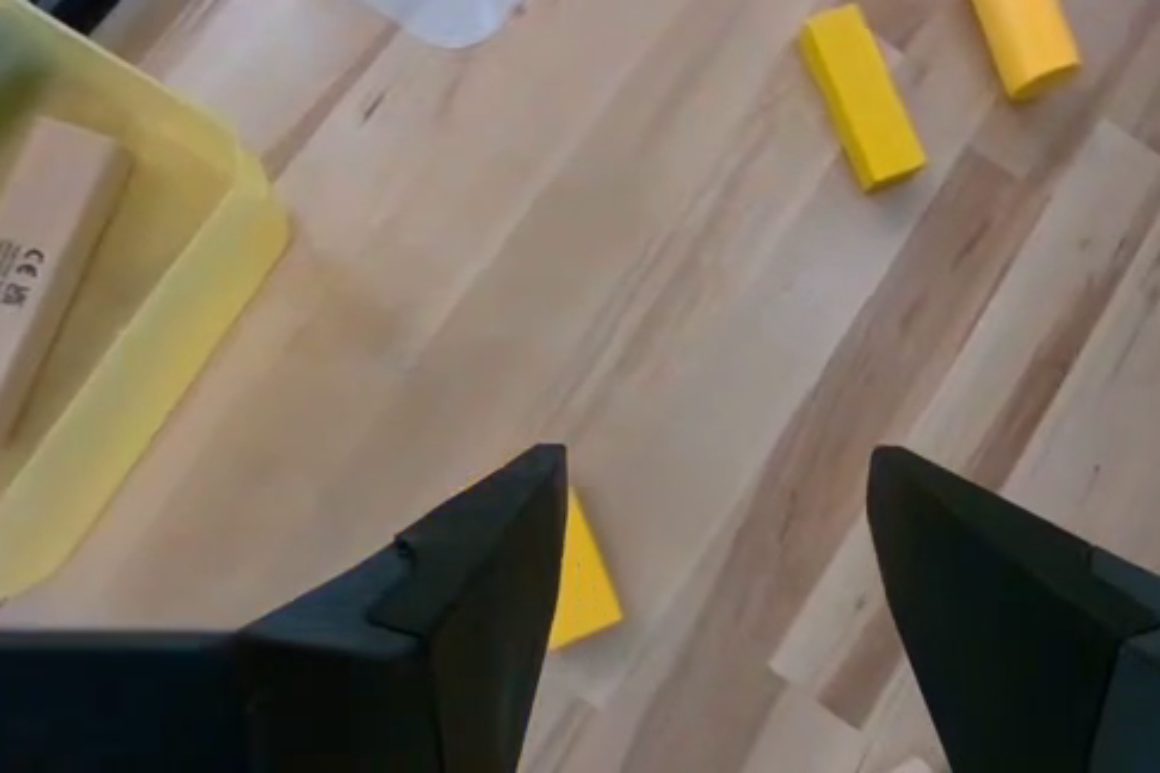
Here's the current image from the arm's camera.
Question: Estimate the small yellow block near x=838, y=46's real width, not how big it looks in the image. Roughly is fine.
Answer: Looks like 26 millimeters.

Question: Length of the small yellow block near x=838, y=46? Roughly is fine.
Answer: I'd guess 76 millimeters.

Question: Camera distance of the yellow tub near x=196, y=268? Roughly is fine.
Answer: About 244 millimeters from the camera.

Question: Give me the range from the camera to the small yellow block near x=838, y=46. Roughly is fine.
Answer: The camera is 318 millimeters from the small yellow block near x=838, y=46.

